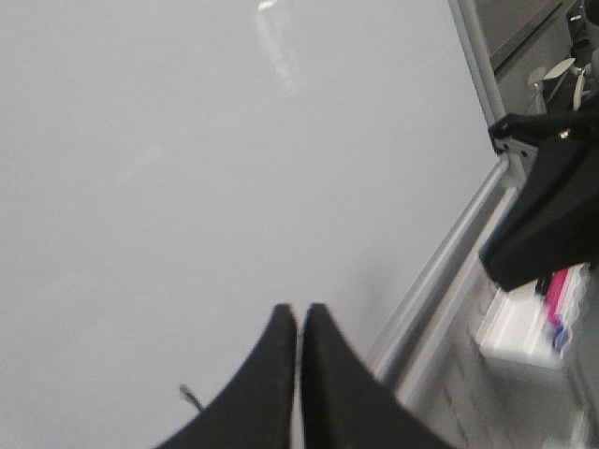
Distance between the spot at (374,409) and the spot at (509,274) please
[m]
approx 0.179 m
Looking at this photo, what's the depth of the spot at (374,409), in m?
The spot at (374,409) sits about 0.071 m away.
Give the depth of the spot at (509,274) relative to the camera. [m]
Maybe 0.226 m.
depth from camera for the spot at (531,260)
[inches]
Looks like 8.8 in.
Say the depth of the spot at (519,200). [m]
Close to 0.245 m.
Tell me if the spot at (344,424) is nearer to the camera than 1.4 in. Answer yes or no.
no
